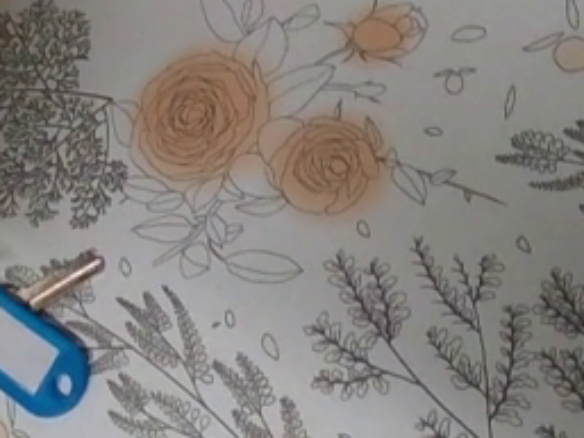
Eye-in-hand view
Operator: What's the camera's distance to the spot at (301,1) (centimetres)?
Robot: 24.9 centimeters
Operator: please estimate depth for the spot at (566,368)
Measure in centimetres.
Robot: 20.0 centimeters
Operator: What's the z-distance of the spot at (285,291) from the camera (centimetres)?
Robot: 22.4 centimeters
